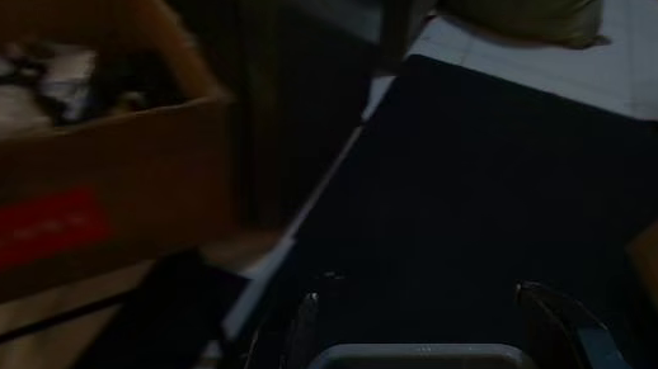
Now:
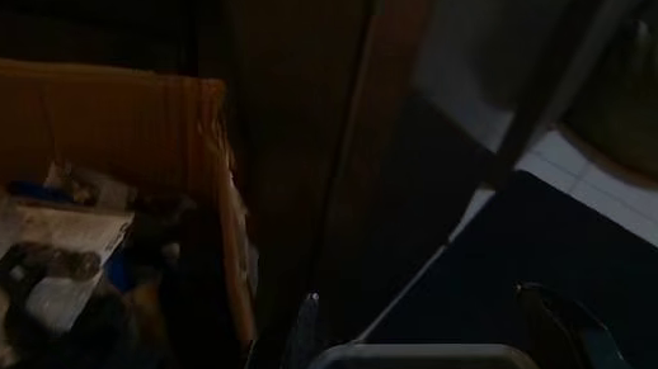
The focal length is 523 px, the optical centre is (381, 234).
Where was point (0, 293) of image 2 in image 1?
[16, 89]
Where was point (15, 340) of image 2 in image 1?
[39, 113]
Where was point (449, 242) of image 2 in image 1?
[364, 122]
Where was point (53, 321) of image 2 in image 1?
[61, 100]
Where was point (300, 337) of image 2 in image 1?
on the gripper
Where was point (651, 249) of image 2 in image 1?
[538, 92]
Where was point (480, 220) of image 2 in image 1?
[389, 100]
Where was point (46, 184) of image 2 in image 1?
[11, 57]
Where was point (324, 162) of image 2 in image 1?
[231, 23]
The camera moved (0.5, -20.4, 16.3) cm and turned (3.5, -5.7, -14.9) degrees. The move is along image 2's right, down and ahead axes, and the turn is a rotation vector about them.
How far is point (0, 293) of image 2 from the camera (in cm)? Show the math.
Match in image 1: (16, 89)
Lens distortion: small
With the camera's turn undone = (16, 89) rotated by (-3.5, 5.7, 14.9) degrees = (135, 54)
Parallax in y = 54 − 293 = -239 px
Pixels from centre = 54 − 234 = -180 px
Depth = (focal length × move down − pixels from centre × move ahead) ÷ parallax = (523 × (-20.4) − (-180) × 16.3) ÷ (-239) = (-10669.2 − (-2934)) ÷ (-239) = -7735.2 ÷ (-239) = 32.4 cm
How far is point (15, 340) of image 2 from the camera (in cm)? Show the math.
Match in image 1: (39, 113)
Lens distortion: small
With the camera's turn undone = (39, 113) rotated by (-3.5, 5.7, 14.9) degrees = (148, 80)
Parallax in y = 80 − 340 = -260 px
Pixels from centre = 80 − 234 = -154 px
Depth = (focal length × move down − pixels from centre × move ahead) ÷ parallax = (523 × (-20.4) − (-154) × 16.3) ÷ (-260) = (-10669.2 − (-2510.2)) ÷ (-260) = -8159 ÷ (-260) = 31.4 cm
